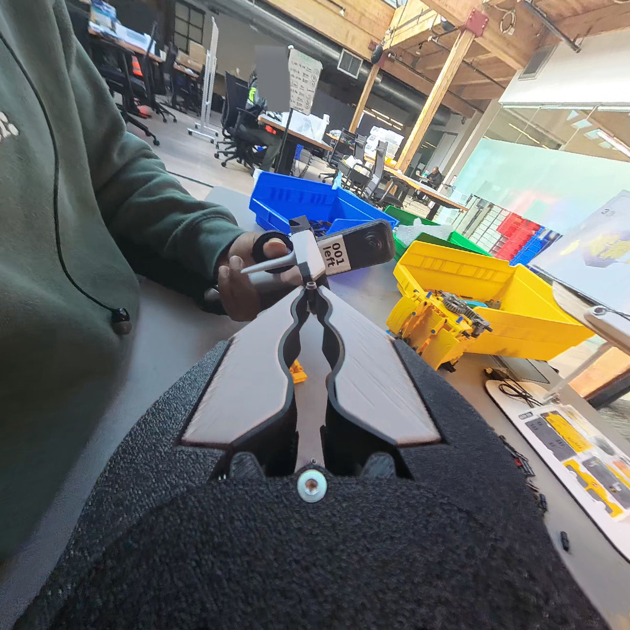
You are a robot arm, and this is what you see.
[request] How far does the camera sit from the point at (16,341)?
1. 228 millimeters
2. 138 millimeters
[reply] 2
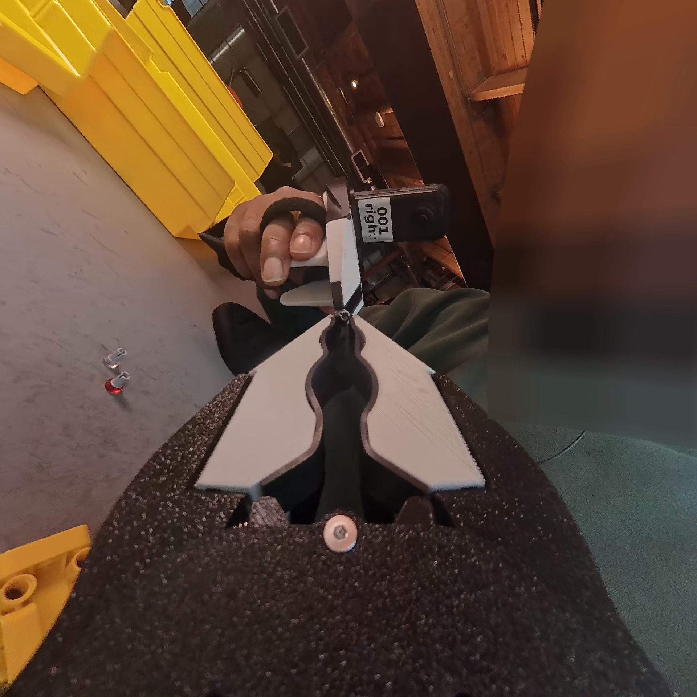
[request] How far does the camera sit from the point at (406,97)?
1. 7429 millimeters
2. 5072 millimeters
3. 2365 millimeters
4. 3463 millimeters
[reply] 4
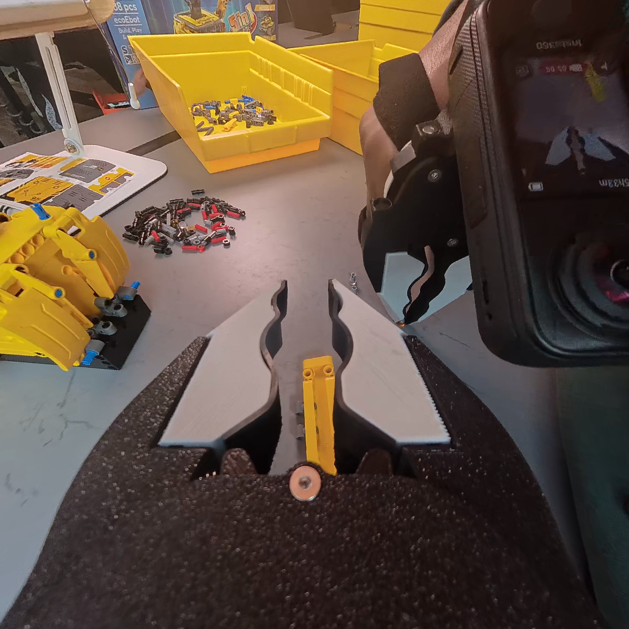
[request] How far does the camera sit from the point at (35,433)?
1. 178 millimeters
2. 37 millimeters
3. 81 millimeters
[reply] 1
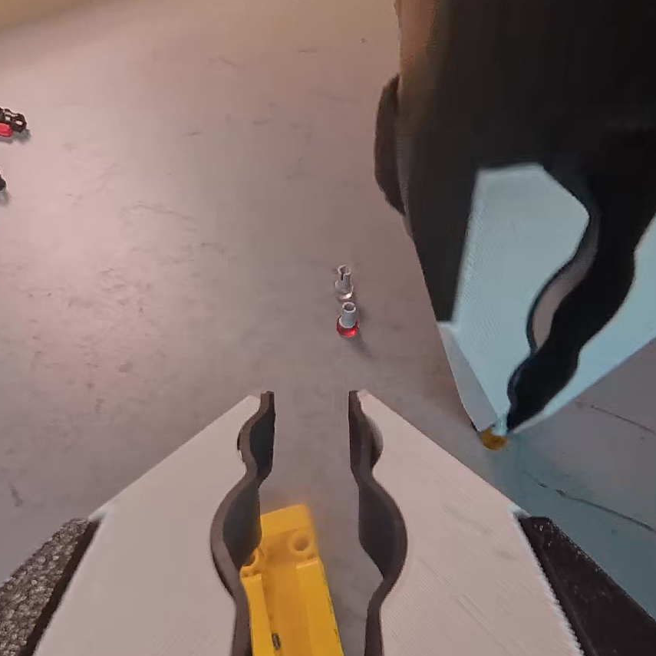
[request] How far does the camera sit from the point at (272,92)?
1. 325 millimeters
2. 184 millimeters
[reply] 1
